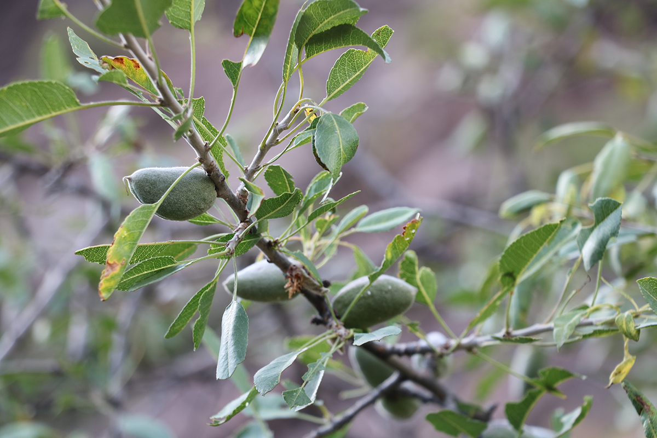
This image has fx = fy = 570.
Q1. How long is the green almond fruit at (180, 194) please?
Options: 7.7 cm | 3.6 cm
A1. 3.6 cm

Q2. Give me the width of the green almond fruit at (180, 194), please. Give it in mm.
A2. 20 mm.

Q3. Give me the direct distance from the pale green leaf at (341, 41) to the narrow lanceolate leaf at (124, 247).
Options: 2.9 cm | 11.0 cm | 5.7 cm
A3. 11.0 cm

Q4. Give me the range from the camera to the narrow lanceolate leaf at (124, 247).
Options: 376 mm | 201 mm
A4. 201 mm

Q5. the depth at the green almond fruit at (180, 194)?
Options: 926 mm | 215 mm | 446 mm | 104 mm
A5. 215 mm

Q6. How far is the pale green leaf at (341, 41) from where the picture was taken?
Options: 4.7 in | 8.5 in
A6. 8.5 in

